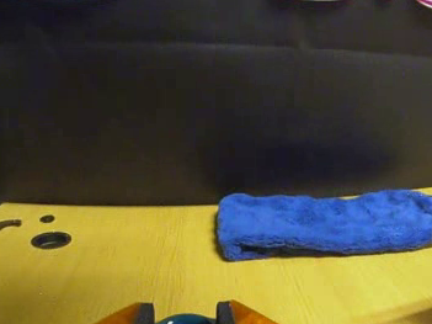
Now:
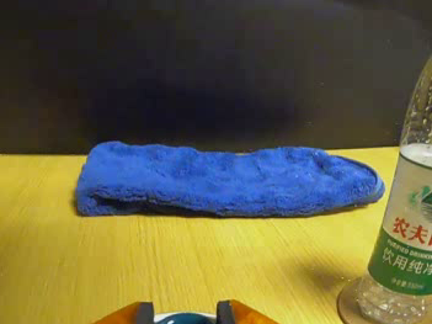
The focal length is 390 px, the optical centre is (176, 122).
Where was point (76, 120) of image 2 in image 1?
[198, 172]
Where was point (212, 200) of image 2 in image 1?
[337, 242]
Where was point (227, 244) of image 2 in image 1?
[355, 279]
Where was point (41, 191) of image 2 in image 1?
[183, 240]
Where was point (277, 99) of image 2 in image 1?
[381, 148]
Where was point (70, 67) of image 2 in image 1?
[205, 129]
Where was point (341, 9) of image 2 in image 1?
out of view
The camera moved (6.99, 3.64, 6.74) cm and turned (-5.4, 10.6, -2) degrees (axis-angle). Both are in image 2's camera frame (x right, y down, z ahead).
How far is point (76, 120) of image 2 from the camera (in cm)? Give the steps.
Match in image 1: (198, 172)
Lens distortion: too large to triangulate
Estimated depth ≈ 49.9 cm
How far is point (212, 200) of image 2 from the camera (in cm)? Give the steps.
Match in image 1: (337, 242)
Lens distortion: too large to triangulate
Estimated depth ≈ 38.9 cm
